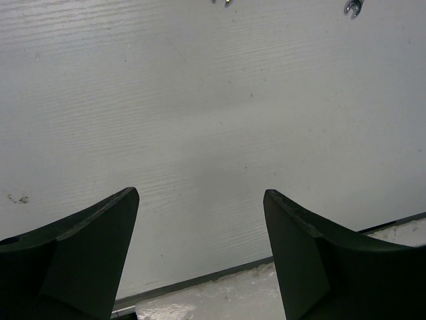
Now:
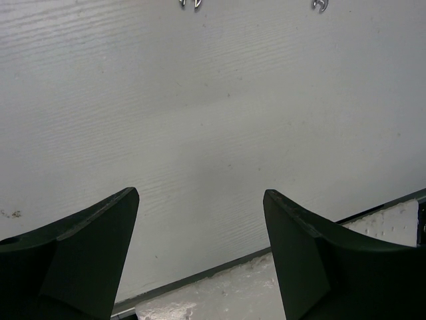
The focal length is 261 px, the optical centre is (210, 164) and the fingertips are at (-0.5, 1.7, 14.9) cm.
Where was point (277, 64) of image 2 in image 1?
[303, 68]
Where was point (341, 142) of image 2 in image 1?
[361, 153]
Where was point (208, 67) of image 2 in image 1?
[234, 64]
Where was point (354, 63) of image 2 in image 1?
[381, 73]
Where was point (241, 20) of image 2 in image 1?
[271, 19]
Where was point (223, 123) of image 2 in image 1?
[244, 123]
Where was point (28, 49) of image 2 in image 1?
[52, 30]
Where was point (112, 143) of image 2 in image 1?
[128, 134]
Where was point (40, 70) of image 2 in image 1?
[62, 53]
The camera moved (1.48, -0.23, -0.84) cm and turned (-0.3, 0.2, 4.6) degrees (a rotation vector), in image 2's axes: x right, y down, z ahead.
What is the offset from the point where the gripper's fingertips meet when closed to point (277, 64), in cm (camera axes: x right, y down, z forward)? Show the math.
Same point in image 1: (303, 68)
Lens distortion: small
With the camera's turn undone = (303, 68) rotated by (0.3, -0.2, -4.6) degrees = (294, 59)
Parallax in x = 294 − 277 = 17 px
Pixels from centre = 294 − 210 = 84 px
Depth = (focal length × move right − pixels from centre × move ahead) ÷ parallax = (261 × 1.48 − 84 × (-0.84)) ÷ 17 = (386.28 − (-70.56)) ÷ 17 = 456.84 ÷ 17 = 26.9 cm
Right of the camera = (x − centre x) × depth ÷ focal length = (277 − 210) × 26.9 ÷ 261 = 6.9 cm
Down from the camera = (y − centre y) × depth ÷ focal length = (64 − 164) × 26.9 ÷ 261 = -10.3 cm
Offset = (right, down, depth) − fingertips = (6.9, -10.3, 26.9) − (-0.5, 1.7, 14.9) = (7.4, -12.0, 12.0) cm
Would the fingertips close on that exact spot? no
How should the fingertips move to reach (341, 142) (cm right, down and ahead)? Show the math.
Same point in image 1: (361, 153)
Lens distortion: small
With the camera's turn undone = (361, 153) rotated by (0.3, -0.2, -4.6) degrees = (358, 140)
Parallax in x = 358 − 341 = 17 px
Pixels from centre = 358 − 210 = 148 px
Depth = (focal length × move right − pixels from centre × move ahead) ÷ parallax = (261 × 1.48 − 148 × (-0.84)) ÷ 17 = (386.28 − (-124.32)) ÷ 17 = 510.6 ÷ 17 = 30.0 cm
Right of the camera = (x − centre x) × depth ÷ focal length = (341 − 210) × 30.0 ÷ 261 = 15.1 cm
Down from the camera = (y − centre y) × depth ÷ focal length = (142 − 164) × 30.0 ÷ 261 = -2.5 cm
Offset = (right, down, depth) − fingertips = (15.1, -2.5, 30.0) − (-0.5, 1.7, 14.9) = (15.6, -4.2, 15.1) cm
Would the fingertips close on that exact spot? no
